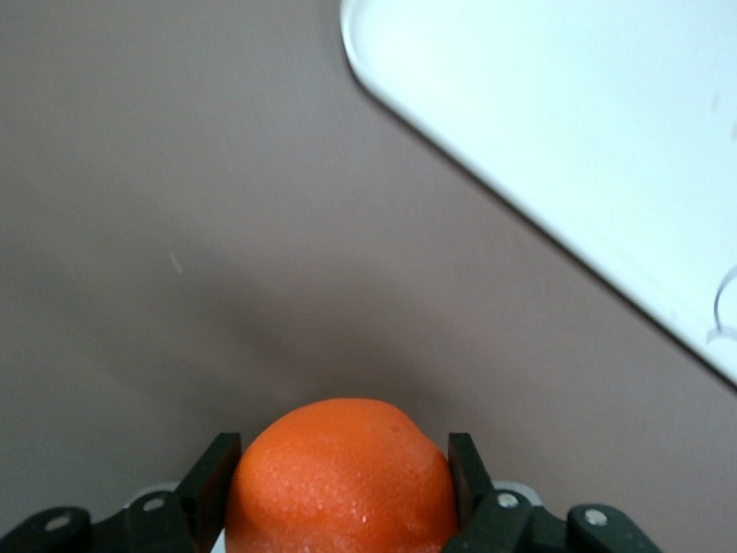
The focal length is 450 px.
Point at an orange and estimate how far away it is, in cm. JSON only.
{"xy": [341, 477], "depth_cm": 12.4}
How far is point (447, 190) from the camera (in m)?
0.234
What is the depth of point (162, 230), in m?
0.228
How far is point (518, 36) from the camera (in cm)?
22.1
